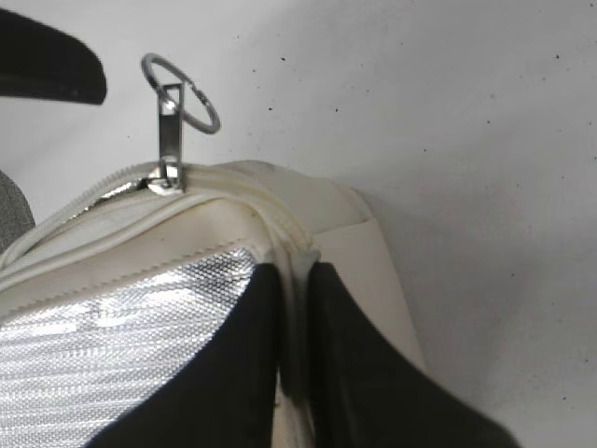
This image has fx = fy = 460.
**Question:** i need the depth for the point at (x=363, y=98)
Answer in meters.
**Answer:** 0.238 m

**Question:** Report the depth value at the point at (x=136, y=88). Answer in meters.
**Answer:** 0.289 m

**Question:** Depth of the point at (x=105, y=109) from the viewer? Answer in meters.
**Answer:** 0.298 m

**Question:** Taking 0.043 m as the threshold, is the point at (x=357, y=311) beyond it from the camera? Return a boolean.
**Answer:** True

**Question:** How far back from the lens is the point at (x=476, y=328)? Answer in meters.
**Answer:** 0.220 m

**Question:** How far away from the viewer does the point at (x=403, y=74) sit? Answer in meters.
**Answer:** 0.230 m

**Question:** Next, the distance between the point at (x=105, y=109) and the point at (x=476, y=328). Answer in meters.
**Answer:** 0.255 m

